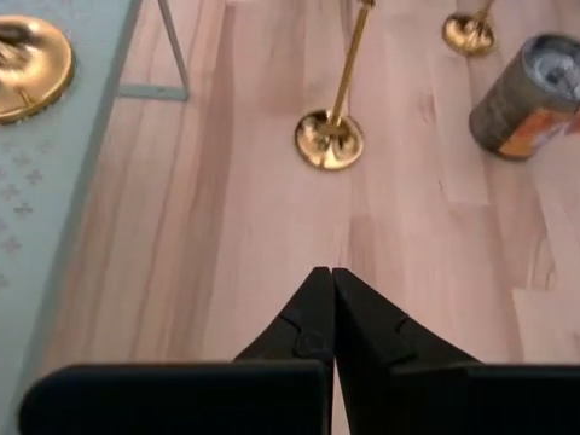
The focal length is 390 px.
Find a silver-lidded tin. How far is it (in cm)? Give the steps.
Pixel: (552, 79)
Endpoints: (509, 64), (561, 126)
Size in pixels = √((561 - 509)² + (126 - 64)²) = 81 px
Physical size ≈ 7.0 cm
Depth = focal length · physical size / size in pixels = 390 · 7.0 / 81 = 33.7 cm
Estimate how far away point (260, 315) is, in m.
0.307
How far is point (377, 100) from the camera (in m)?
0.408
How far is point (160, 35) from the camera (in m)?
0.418
